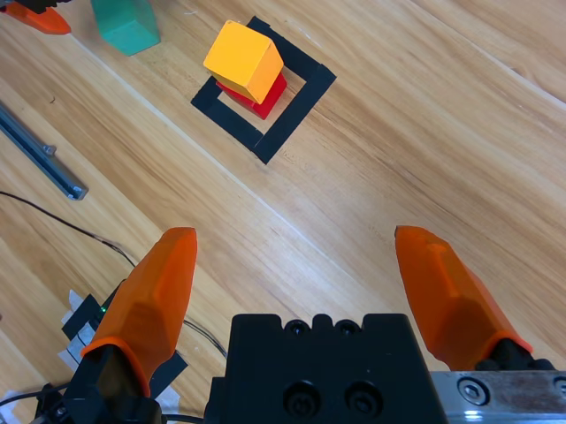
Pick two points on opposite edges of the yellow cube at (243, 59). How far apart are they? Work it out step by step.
True size ≈ 5.2 cm
Edges: (214, 43), (275, 77)
Size in pixels = √((275 - 214)² + (77 - 43)²) = 70 px
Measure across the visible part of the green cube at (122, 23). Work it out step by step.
True size ≈ 5.6 cm
Edges: (99, 30), (154, 16)
Size in pixels = √((154 - 99)² + (30 - 16)²) = 57 px
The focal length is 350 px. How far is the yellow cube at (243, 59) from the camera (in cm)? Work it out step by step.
Depth = focal length · true size / size in pixels = 350 · 5.2 / 70 = 26.0 cm
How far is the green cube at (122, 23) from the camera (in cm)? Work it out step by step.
Depth = focal length · true size / size in pixels = 350 · 5.6 / 57 = 34.4 cm
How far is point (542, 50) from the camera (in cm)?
27.7
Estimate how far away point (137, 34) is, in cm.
33.0
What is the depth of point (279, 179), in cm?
32.6
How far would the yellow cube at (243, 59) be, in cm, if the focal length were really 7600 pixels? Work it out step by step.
Depth = focal length · true size / size in pixels = 7600 · 5.2 / 70 = 564.6 cm
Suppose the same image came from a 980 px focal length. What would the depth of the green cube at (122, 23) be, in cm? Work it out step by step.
Depth = focal length · true size / size in pixels = 980 · 5.6 / 57 = 96.3 cm
